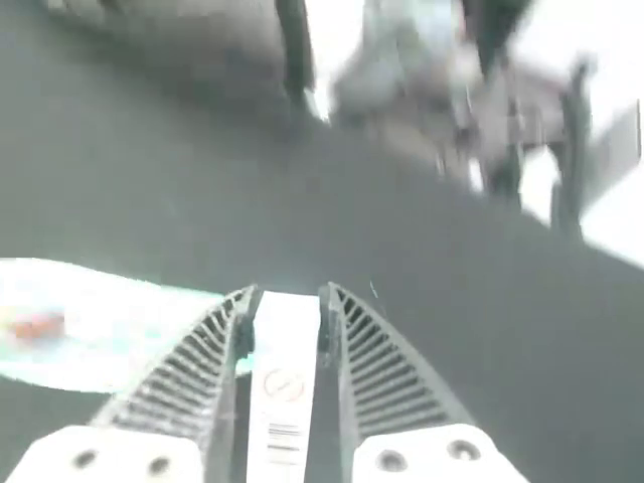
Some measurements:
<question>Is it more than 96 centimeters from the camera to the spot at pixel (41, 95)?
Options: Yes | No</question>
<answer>No</answer>
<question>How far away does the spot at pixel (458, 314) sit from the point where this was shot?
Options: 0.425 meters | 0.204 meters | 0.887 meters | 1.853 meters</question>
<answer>0.425 meters</answer>
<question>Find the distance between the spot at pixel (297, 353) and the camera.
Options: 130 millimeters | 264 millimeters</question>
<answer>130 millimeters</answer>
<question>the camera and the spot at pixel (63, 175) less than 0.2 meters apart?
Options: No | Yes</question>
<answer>No</answer>
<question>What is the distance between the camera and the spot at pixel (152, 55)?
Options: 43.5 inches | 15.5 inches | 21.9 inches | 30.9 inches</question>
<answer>21.9 inches</answer>
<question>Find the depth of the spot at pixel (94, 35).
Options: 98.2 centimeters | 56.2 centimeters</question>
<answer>56.2 centimeters</answer>
